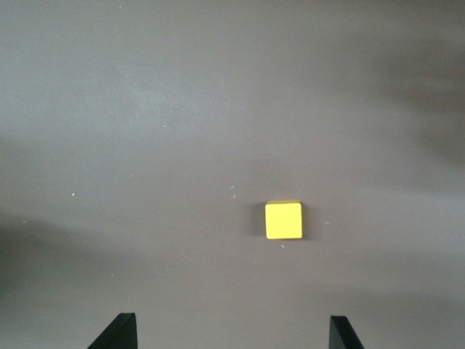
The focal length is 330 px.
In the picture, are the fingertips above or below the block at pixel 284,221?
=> below
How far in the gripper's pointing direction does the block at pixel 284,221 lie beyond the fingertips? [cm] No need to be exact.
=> 30
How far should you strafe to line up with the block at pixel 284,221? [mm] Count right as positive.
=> 50
